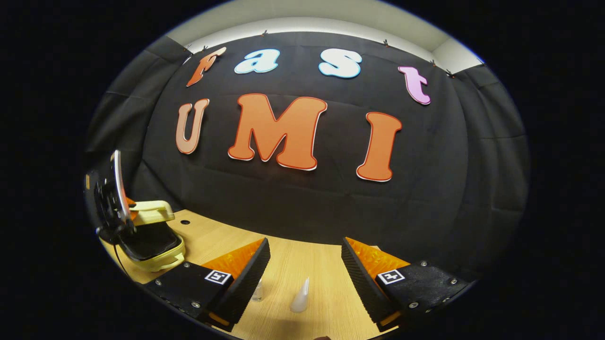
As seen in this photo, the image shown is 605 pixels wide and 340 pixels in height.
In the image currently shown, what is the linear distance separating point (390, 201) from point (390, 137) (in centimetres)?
31.7

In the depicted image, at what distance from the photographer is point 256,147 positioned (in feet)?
1.89

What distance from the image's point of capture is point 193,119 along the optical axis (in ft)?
1.84

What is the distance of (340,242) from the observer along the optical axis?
2.141 ft

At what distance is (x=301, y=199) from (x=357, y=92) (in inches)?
22.21

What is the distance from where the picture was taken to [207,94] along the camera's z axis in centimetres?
54.9

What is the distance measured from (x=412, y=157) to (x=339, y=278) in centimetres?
64.1

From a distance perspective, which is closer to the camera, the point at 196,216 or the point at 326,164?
the point at 326,164

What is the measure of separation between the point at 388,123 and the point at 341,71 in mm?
336

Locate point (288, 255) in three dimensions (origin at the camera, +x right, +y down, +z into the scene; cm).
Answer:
(-6.3, 38.3, 53.6)

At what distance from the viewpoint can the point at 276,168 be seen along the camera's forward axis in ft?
1.93

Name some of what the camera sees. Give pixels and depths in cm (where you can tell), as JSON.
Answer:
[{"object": "table", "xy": [303, 264], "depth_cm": 48.8}, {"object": "suitcase", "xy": [151, 238]}, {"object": "similar coded square", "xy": [217, 277]}]

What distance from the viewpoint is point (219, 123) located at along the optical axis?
0.57 meters

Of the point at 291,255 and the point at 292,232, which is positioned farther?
the point at 292,232

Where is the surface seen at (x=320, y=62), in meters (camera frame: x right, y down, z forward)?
(0.078, -0.585, 0.506)

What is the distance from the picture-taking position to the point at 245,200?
62.7 centimetres

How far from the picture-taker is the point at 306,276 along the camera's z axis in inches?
16.36
